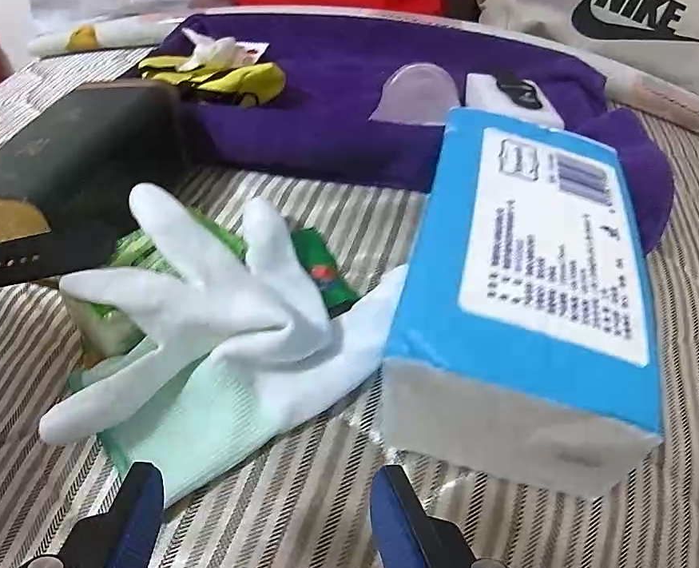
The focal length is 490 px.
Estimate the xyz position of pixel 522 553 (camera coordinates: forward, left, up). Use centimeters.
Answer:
(14.6, -6.4, -9.0)

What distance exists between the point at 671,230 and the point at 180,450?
1.016 ft

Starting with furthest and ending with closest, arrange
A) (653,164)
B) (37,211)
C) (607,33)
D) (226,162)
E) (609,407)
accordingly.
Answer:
(607,33)
(226,162)
(653,164)
(37,211)
(609,407)

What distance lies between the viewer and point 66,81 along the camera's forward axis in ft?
1.394

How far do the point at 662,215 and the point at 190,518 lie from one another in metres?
0.272

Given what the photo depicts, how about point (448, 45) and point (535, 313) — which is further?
point (448, 45)

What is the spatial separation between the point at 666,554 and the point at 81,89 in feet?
1.255

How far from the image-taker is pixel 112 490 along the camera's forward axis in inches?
6.09

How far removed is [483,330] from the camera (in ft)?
0.442

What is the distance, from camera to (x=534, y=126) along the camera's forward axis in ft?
0.717

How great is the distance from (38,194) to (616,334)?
225 mm

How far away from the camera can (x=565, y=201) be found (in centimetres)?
17.7

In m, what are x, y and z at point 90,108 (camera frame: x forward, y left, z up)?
(0.231, 0.136, 0.102)

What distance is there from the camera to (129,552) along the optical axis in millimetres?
77

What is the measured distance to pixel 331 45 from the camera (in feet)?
1.318

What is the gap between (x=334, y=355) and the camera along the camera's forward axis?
185mm

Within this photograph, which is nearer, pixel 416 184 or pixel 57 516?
pixel 57 516

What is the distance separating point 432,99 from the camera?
303 mm

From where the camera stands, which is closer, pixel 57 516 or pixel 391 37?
pixel 57 516

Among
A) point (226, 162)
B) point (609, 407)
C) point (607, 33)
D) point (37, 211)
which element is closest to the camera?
point (609, 407)

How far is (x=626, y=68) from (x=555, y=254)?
346 millimetres

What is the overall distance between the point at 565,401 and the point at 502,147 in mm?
120

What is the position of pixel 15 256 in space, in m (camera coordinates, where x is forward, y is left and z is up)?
(0.170, 0.137, 0.016)
